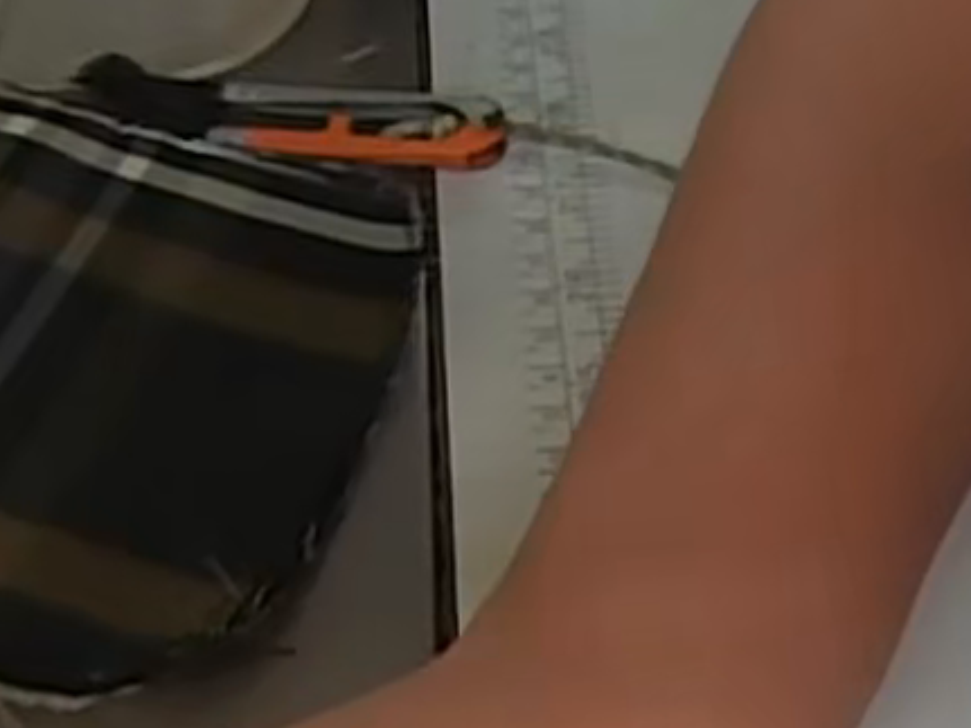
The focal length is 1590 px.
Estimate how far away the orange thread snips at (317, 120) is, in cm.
37.2
